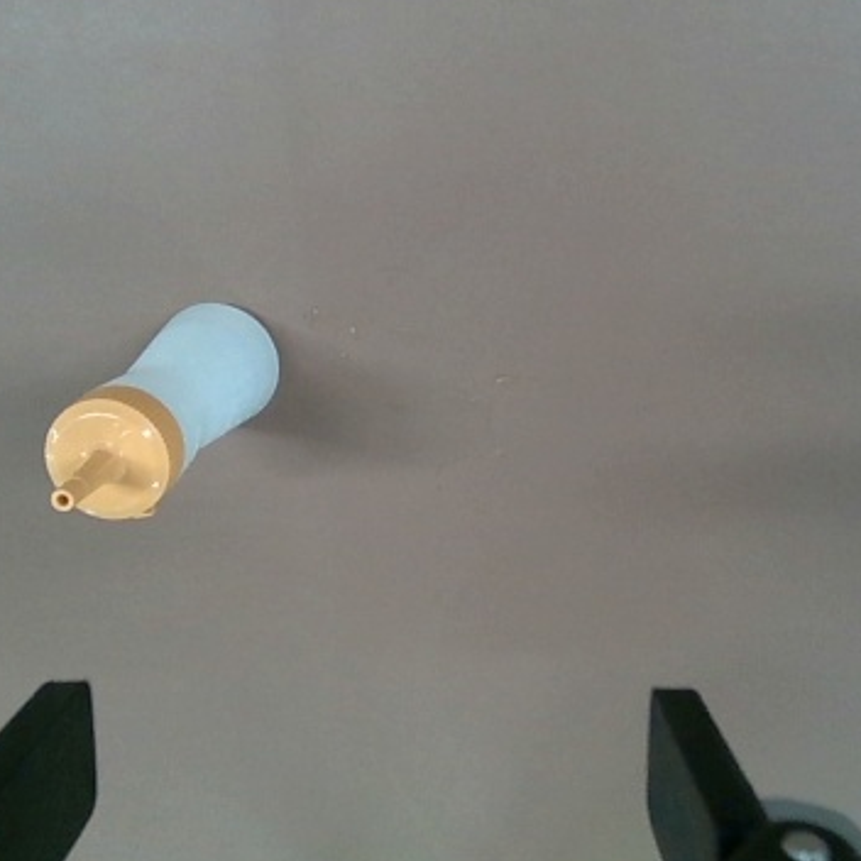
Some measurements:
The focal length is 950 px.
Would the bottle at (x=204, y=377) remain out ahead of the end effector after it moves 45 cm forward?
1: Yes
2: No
2
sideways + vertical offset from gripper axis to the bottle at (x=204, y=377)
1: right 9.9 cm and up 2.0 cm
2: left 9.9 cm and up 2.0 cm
2
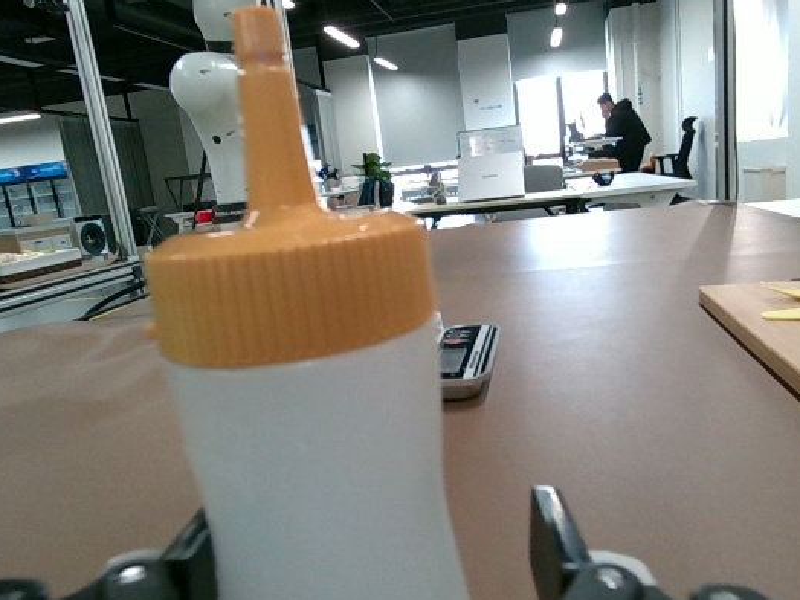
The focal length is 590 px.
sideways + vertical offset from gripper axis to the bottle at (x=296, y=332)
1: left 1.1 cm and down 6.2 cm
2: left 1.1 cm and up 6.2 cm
2
